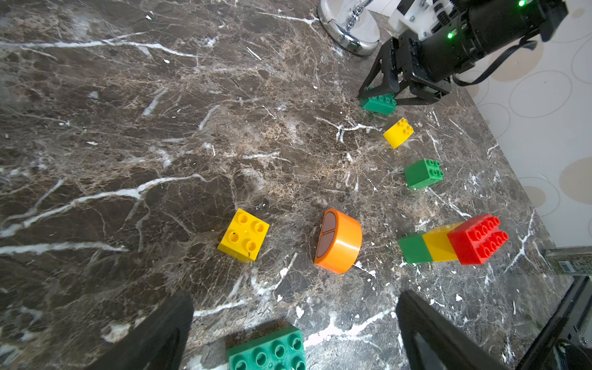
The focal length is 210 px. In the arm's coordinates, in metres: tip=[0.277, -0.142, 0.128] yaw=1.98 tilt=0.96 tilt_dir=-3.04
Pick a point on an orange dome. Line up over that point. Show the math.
Orange dome: pixel (339, 244)
Spot straight below the gripper: (243, 294)
Error right in the image ≈ 0.086 m
Error up in the image ≈ 0.042 m
Image right, in the arm's axes = (cos(yaw), sin(yaw)) = (cos(1.98), sin(1.98)) = (-0.398, 0.917)
Image up, in the arm's axes = (-sin(yaw), cos(yaw)) = (-0.917, -0.398)
Move = error right × image right + error up × image up = 0.086 × (-0.398, 0.917) + 0.042 × (-0.917, -0.398) = (-0.073, 0.062) m
New position = tip + move = (0.277, -0.142) + (-0.073, 0.062) = (0.204, -0.080) m
Distance to move = √((-0.073)² + 0.062²) = 0.096 m
Already lined up (within 0.02 m)? 0.096 ≥ 0.02, so no
